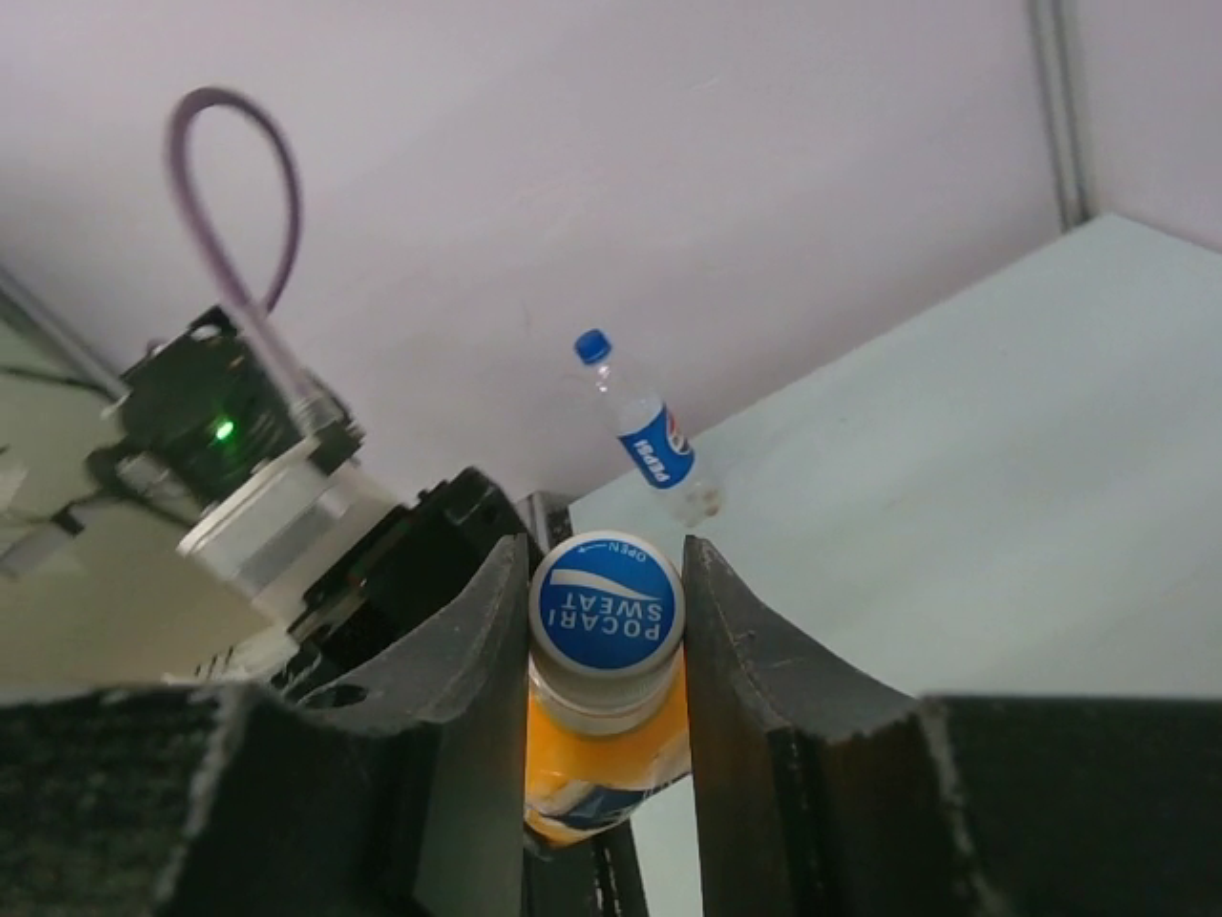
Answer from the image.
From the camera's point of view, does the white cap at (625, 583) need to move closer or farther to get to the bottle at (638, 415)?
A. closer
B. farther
B.
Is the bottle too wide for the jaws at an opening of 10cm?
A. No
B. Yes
A.
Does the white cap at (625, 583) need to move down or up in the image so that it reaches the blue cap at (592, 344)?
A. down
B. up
B.
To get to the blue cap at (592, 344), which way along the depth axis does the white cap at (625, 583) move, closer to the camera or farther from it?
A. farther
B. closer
A.
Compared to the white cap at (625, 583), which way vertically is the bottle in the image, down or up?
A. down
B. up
B.
